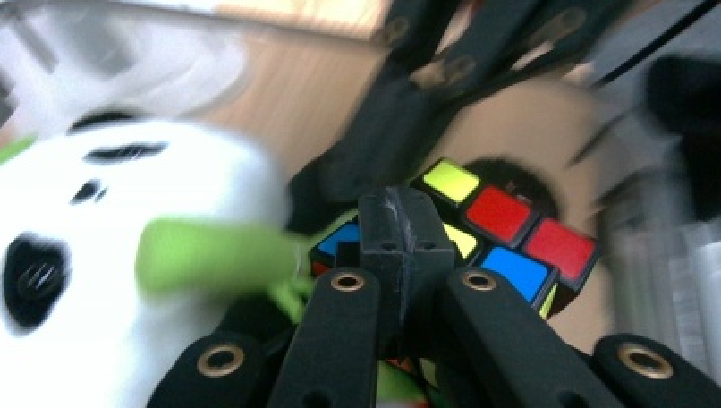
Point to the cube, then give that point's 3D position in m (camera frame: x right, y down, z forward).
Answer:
(503, 229), at (0.036, 0.007, 0.099)

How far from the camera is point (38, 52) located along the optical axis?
0.478 ft

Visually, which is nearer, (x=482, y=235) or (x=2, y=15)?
(x=482, y=235)

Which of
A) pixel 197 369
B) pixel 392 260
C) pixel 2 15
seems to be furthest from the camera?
pixel 2 15

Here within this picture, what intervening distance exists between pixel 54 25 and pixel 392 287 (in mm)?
161

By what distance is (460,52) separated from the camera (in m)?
0.095

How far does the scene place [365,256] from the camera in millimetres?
73

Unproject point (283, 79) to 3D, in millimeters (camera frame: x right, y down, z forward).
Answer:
(-59, -96, 300)

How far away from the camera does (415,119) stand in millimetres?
102

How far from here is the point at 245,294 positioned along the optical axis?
0.090 m

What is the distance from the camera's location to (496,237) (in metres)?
0.098

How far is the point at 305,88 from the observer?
0.971 feet

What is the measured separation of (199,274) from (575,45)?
9.5 cm

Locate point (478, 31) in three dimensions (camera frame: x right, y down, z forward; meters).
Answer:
(0.028, -0.041, 0.092)

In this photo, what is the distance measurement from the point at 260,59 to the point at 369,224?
0.885 ft

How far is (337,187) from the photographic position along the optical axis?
116 mm

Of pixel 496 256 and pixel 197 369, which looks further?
pixel 496 256

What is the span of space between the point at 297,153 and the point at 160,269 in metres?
0.192

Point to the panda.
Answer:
(110, 262)
